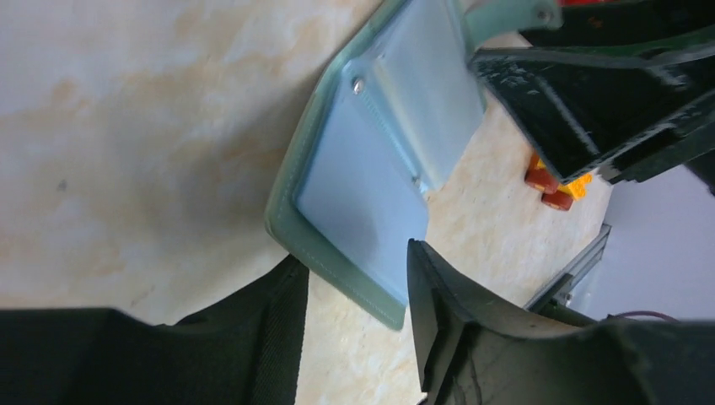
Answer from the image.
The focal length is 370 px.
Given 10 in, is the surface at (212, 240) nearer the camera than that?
Yes

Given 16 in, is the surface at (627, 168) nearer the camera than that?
Yes

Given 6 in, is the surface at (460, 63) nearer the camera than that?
No

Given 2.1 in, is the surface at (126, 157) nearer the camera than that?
No

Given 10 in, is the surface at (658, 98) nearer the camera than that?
Yes

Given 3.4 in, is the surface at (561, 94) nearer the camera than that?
No

